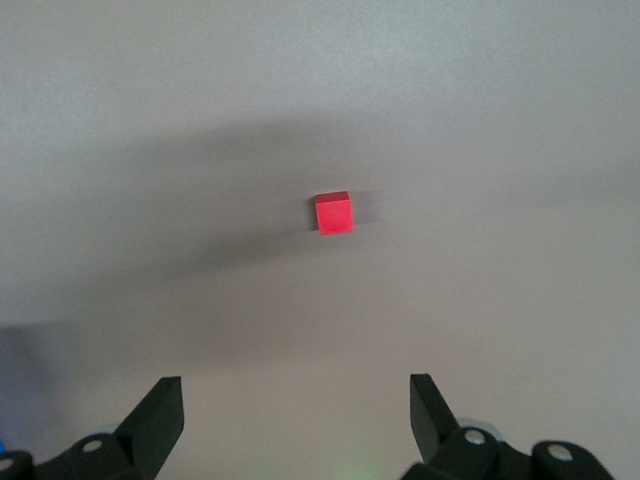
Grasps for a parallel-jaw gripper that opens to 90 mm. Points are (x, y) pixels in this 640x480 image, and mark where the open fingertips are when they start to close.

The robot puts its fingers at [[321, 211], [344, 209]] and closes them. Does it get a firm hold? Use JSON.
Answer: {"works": false, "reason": "too_narrow"}

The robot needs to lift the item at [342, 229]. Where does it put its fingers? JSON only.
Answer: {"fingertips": [[307, 213], [359, 206]]}

